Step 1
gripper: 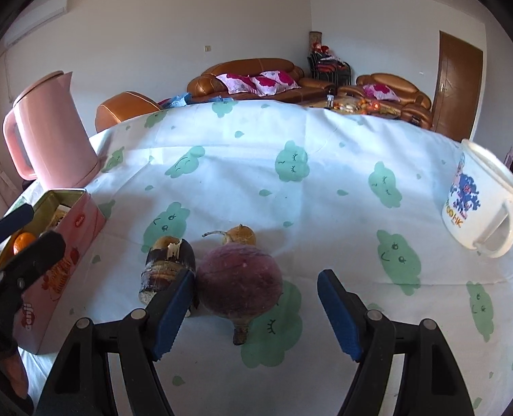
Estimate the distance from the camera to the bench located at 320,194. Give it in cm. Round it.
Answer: Depth: 21 cm.
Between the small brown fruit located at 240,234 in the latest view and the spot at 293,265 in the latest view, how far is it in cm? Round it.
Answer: Roughly 5 cm in a straight line.
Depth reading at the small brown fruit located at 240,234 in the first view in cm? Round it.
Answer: 15 cm, roughly.
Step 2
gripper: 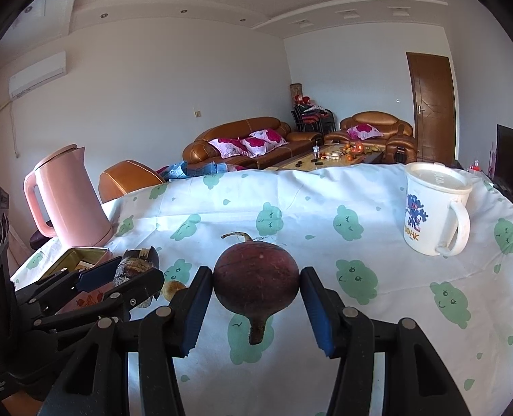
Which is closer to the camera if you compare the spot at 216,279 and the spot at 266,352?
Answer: The spot at 216,279 is nearer.
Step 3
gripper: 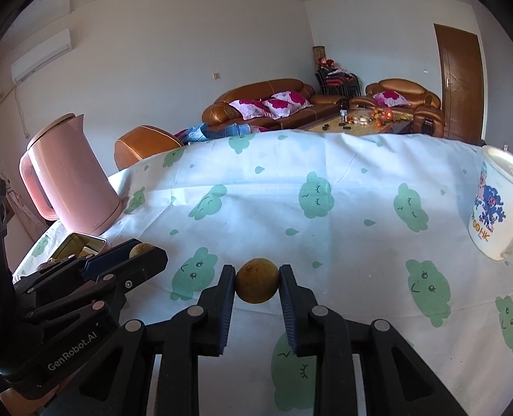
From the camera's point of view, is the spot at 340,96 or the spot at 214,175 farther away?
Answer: The farther one is the spot at 340,96.
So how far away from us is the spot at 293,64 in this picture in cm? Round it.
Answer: Roughly 312 cm.
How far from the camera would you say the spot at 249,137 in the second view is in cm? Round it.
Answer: I'd say 287 cm.
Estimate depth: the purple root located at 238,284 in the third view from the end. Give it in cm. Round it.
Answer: Around 10 cm.
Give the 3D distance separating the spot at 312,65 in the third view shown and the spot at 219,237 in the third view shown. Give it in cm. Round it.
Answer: Looks like 451 cm.
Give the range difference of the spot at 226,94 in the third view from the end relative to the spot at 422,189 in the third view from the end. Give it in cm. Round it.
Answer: I'd say 174 cm.
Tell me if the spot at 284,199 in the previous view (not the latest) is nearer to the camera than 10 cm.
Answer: Nope.
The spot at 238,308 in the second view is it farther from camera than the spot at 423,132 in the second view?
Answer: Nope.
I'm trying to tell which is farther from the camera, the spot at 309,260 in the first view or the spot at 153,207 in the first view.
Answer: The spot at 153,207 in the first view, by depth.
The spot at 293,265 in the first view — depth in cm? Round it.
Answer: Its depth is about 15 cm.
